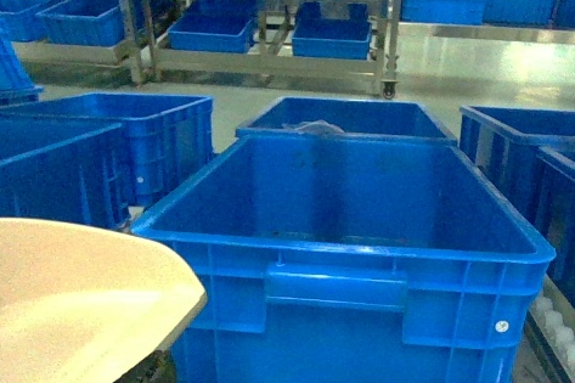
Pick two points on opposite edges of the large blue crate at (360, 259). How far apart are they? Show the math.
Physical size ≈ 27.6 cm
Endpoints: (168, 244), (543, 275)
Apparent size = √((543 − 168)² + (275 − 244)²) = 376 px
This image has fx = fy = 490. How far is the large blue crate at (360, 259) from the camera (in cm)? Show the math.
Depth = focal length × physical size ÷ apparent size = 490 × 27.6 ÷ 376 = 36.0 cm
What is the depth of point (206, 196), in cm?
53.2
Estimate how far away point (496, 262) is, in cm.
34.2
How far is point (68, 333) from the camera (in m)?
0.275
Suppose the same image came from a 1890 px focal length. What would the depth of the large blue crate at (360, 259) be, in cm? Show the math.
Depth = focal length × physical size ÷ apparent size = 1890 × 27.6 ÷ 376 = 138.7 cm
